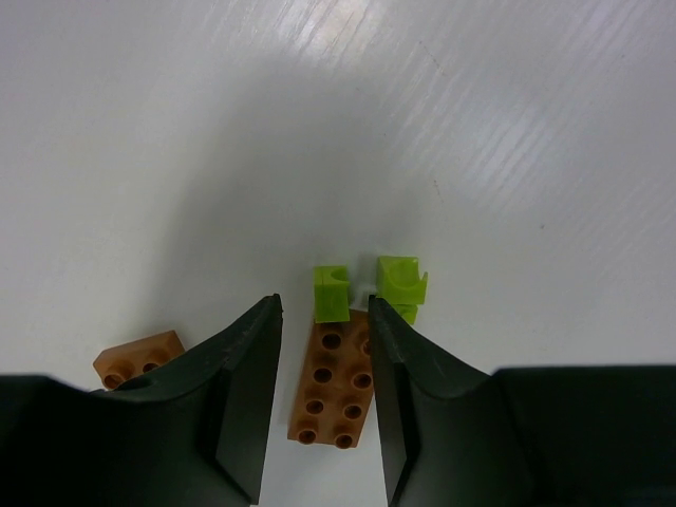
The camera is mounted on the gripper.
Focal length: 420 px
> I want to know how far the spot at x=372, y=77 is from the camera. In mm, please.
137 mm
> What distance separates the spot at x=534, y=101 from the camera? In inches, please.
5.6 in
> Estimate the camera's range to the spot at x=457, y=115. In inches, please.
5.7 in
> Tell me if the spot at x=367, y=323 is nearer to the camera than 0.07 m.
Nope
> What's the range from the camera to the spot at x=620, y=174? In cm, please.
15.5 cm
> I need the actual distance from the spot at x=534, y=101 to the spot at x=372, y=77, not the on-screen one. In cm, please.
5.8 cm
